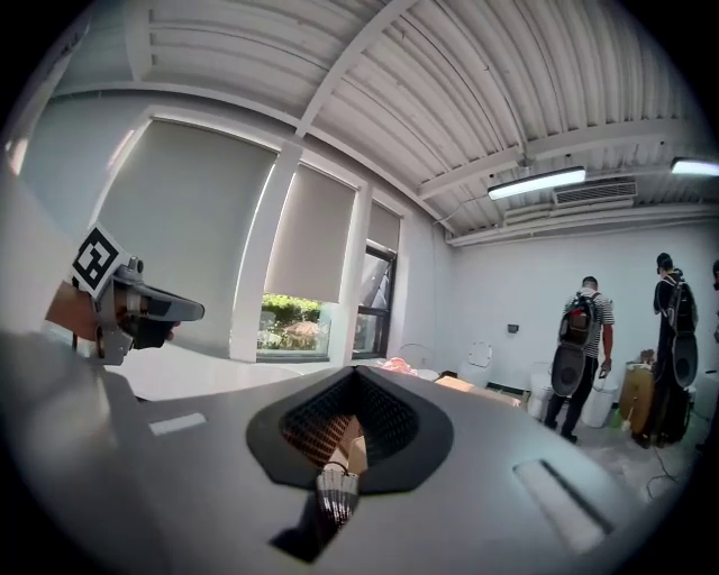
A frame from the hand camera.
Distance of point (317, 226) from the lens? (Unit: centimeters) 170 cm
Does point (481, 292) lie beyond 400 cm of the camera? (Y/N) N
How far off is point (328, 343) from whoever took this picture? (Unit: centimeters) 190 cm
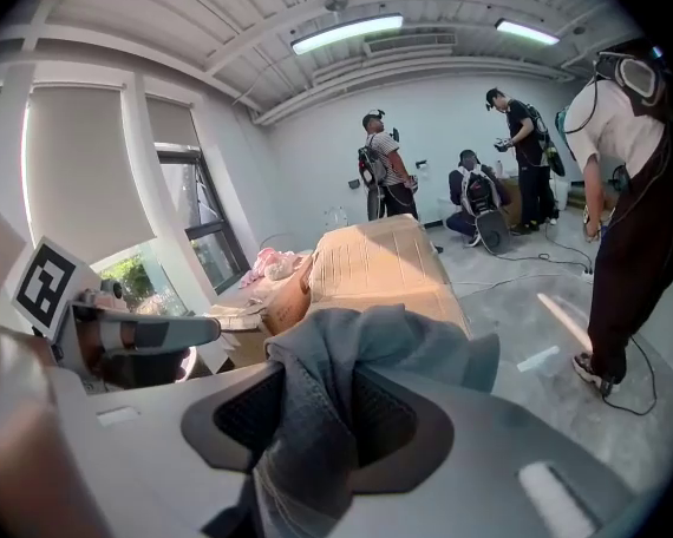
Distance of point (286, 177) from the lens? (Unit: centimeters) 286 cm
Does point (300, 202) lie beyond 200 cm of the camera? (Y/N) Y
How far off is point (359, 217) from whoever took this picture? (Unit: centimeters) 303 cm
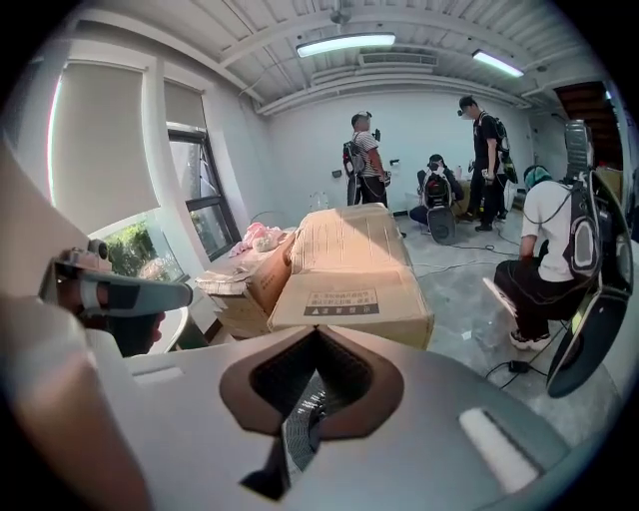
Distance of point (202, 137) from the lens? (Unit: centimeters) 126 cm
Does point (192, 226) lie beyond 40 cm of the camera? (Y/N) Y
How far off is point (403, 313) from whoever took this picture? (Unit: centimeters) 39 cm
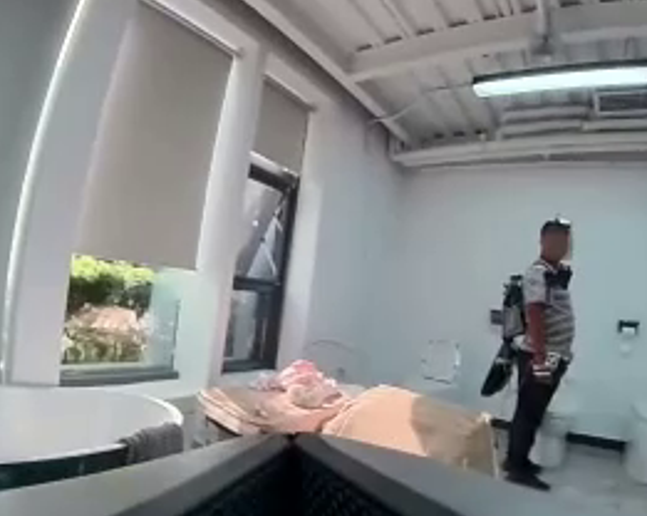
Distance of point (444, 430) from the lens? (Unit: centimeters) 128 cm
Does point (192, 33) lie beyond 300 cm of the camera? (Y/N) N
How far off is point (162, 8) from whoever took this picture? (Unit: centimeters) 175 cm
